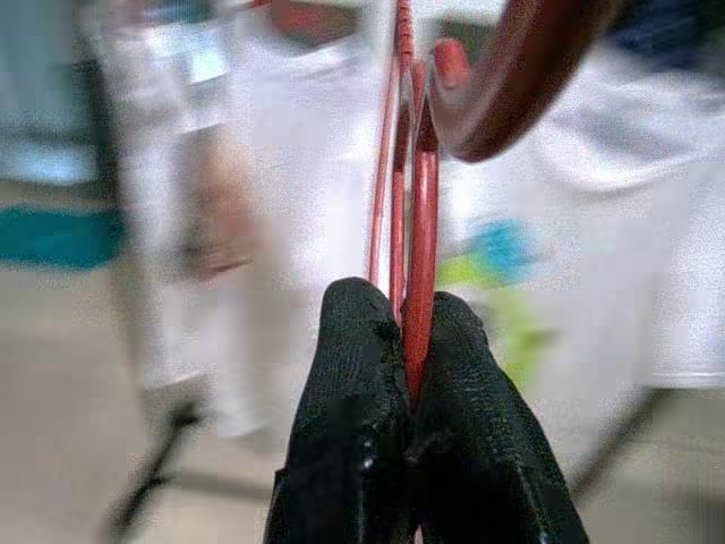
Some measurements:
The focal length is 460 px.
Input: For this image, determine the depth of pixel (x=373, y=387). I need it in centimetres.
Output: 6.2 centimetres.
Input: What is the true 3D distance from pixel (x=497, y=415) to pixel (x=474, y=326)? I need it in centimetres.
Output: 2.0 centimetres.
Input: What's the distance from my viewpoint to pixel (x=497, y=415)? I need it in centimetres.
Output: 6.0 centimetres.
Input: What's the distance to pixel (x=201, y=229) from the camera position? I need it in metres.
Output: 0.458 metres.
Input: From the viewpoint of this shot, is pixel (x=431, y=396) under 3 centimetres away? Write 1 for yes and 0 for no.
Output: 0
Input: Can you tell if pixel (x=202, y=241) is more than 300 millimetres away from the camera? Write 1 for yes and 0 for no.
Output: 1
